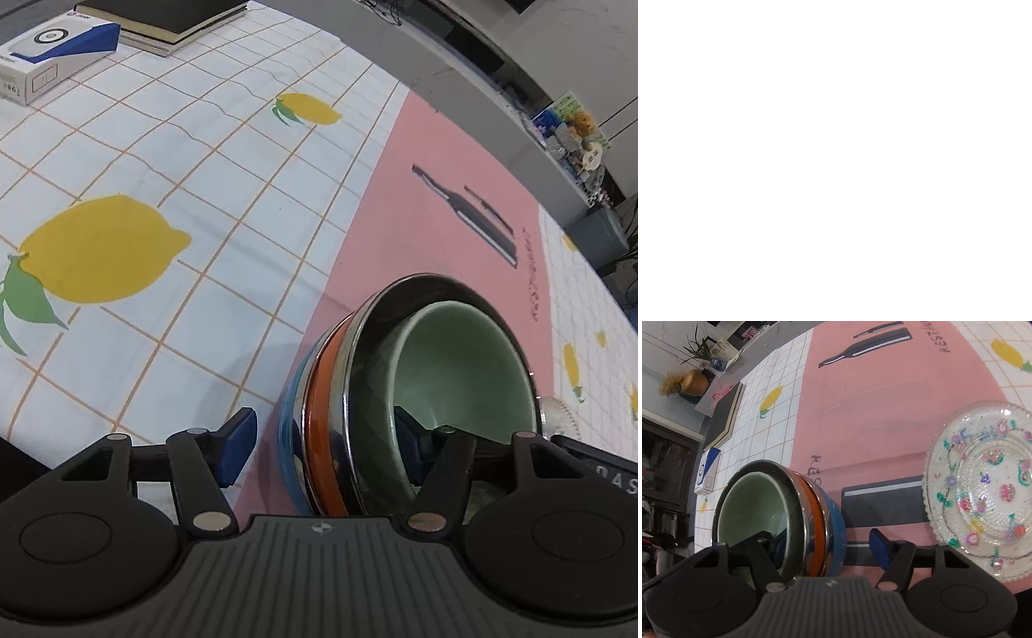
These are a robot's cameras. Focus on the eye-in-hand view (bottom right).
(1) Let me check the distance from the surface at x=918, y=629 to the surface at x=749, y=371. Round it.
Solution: 193 cm
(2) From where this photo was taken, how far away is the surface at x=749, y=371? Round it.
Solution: 143 cm
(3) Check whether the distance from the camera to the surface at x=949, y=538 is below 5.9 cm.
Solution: No
